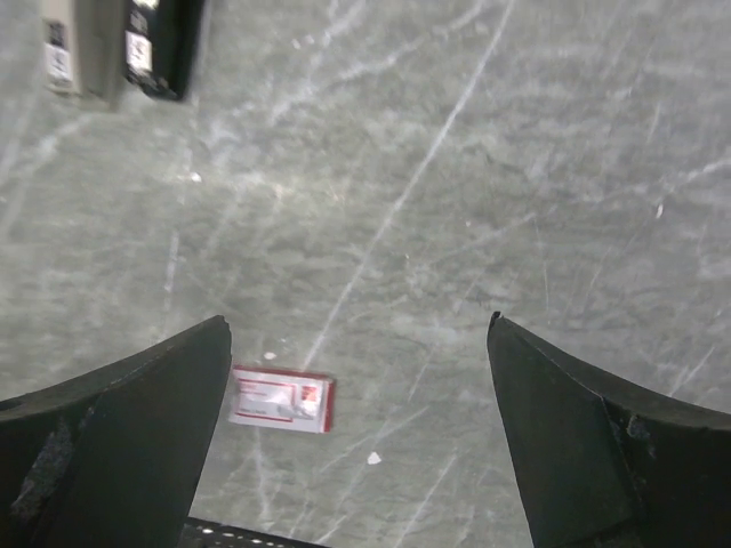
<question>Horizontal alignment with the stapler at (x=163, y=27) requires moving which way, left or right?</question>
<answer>left</answer>
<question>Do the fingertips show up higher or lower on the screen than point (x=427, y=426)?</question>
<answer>higher</answer>
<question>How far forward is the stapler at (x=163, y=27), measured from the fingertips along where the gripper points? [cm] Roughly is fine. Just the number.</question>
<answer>23</answer>
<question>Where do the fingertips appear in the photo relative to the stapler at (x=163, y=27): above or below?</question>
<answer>below</answer>
